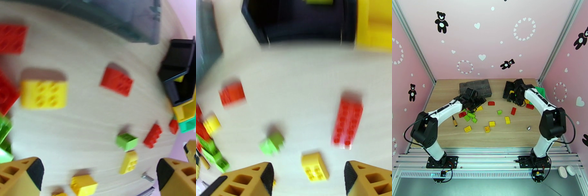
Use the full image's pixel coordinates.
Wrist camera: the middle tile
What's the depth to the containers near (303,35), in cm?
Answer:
Looks like 14.4 cm.
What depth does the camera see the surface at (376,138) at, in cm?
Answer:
17.1 cm from the camera.
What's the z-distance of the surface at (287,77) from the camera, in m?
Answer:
Maybe 0.199 m.
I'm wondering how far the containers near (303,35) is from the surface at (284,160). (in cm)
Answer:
About 21.3 cm apart.
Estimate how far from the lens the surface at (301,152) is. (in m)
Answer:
It's roughly 0.220 m from the lens.
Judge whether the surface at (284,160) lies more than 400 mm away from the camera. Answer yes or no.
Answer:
No
